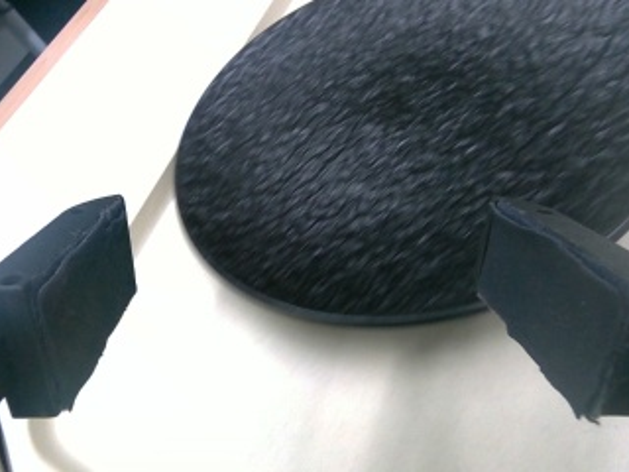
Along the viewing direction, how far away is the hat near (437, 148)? 0.184 m
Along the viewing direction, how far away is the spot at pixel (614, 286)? 0.071 m
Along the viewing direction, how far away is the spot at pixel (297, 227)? 0.178 m
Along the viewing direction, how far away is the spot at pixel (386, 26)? 0.231 m
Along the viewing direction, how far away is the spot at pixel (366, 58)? 0.223 m
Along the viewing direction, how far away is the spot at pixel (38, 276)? 0.064 m
